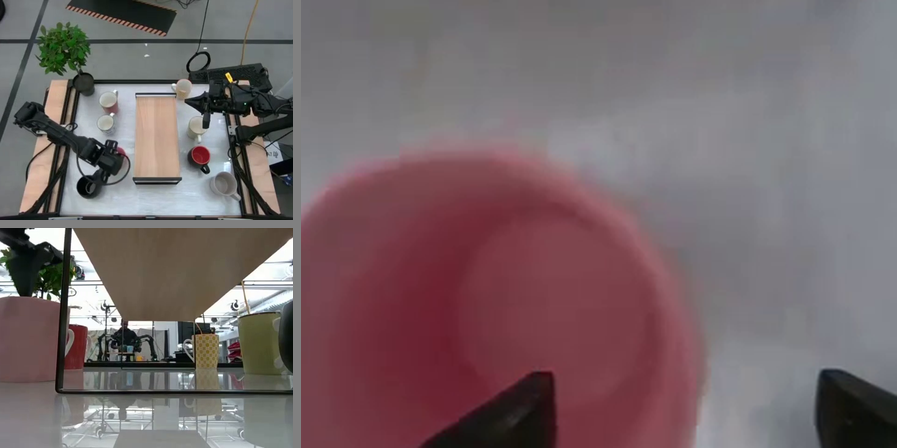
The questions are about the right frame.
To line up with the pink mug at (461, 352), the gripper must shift left.
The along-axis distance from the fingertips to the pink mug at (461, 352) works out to 8 cm.
